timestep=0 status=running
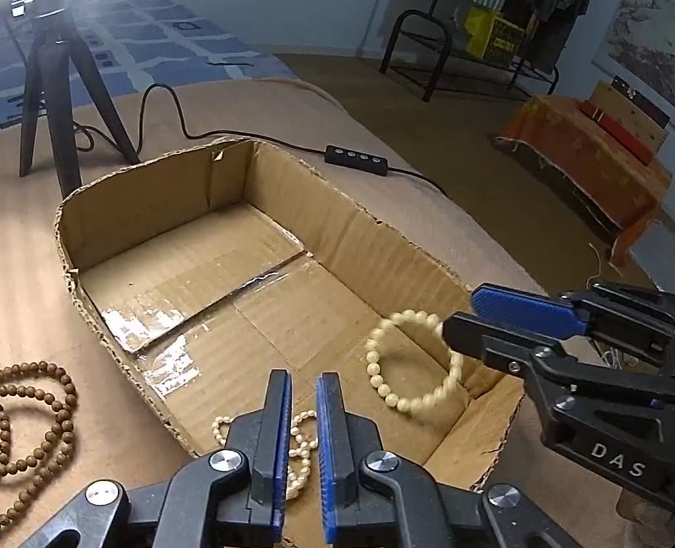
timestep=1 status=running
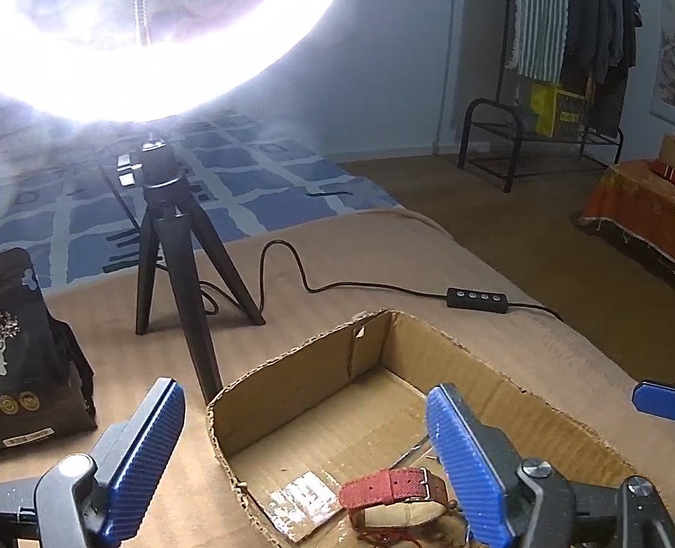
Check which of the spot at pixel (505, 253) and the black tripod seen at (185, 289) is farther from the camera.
the spot at pixel (505, 253)
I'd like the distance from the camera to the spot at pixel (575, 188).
around 194.0 cm
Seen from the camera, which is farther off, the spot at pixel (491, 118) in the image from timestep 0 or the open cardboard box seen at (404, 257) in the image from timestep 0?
the spot at pixel (491, 118) in the image from timestep 0
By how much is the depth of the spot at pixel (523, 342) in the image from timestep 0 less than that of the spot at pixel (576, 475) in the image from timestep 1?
6.4 cm
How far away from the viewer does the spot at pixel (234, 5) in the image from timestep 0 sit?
around 137.3 cm
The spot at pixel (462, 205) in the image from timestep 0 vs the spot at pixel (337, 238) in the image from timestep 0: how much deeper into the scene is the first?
around 85.2 cm
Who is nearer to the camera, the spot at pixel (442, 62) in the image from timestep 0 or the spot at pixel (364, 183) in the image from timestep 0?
the spot at pixel (364, 183) in the image from timestep 0
